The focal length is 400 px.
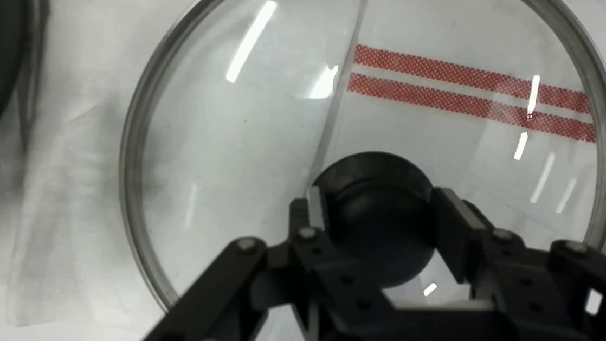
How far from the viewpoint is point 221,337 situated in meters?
0.089

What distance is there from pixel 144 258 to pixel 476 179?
18.5 cm

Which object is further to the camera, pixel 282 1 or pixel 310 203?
pixel 282 1

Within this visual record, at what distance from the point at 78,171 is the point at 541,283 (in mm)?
209

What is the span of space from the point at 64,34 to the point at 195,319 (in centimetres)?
17.1

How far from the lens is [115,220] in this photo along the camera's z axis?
21.5 centimetres

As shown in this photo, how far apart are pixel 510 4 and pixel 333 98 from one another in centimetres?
10.3

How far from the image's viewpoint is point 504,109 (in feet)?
0.703

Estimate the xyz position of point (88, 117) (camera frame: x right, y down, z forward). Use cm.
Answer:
(-10.9, -2.7, 20.3)

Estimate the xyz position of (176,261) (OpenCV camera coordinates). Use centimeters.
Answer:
(-7.0, 5.1, 22.1)

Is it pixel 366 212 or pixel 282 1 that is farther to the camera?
pixel 282 1

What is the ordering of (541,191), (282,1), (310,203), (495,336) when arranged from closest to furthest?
(495,336) < (310,203) < (282,1) < (541,191)

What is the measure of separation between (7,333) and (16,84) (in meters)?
0.142

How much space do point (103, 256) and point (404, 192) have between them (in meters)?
0.165

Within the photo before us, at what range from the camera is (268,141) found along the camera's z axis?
21.1 centimetres

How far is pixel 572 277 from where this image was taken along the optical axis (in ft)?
0.372

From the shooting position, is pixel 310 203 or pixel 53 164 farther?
pixel 53 164

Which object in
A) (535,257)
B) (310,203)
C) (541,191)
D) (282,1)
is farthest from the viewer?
(541,191)

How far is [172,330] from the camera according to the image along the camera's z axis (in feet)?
0.284

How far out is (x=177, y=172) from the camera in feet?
0.695

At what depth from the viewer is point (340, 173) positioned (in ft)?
0.559

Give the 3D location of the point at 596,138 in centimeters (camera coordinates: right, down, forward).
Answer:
(14.8, -1.6, 20.0)

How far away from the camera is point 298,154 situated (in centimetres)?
21.3
